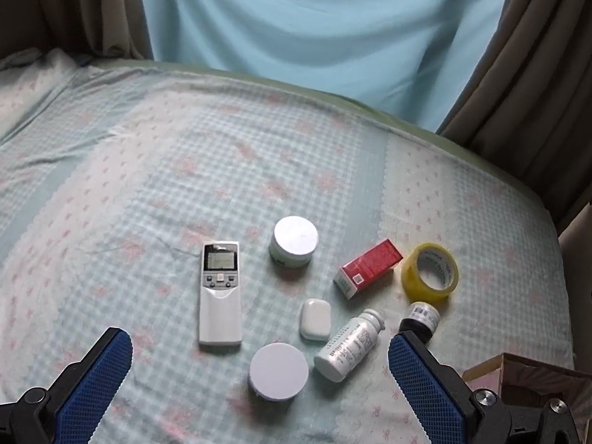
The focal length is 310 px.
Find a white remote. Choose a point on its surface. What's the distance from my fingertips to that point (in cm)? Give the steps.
Where the fingertips would meet: at (261, 324), depth ≈ 13.1 cm
White remote: at (220, 292), depth ≈ 41.4 cm
Ahead = object depth - fingertip depth = 41.4 - 13.1 = 28.3 cm
Right of the fingertips ≈ -5.8 cm
Down from the fingertips ≈ 3.1 cm
Straight-line distance = √(ahead² + right² + down²) = √(28.3² + (-5.8)² + 3.1²) = 29.1 cm
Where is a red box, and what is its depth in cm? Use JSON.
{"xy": [368, 268], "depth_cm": 43.3}
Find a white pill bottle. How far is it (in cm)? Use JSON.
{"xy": [349, 345], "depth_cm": 36.1}
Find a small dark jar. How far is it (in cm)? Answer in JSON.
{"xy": [422, 317], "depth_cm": 38.4}
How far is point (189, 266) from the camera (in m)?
0.451
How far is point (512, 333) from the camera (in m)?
0.414
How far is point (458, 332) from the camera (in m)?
0.418
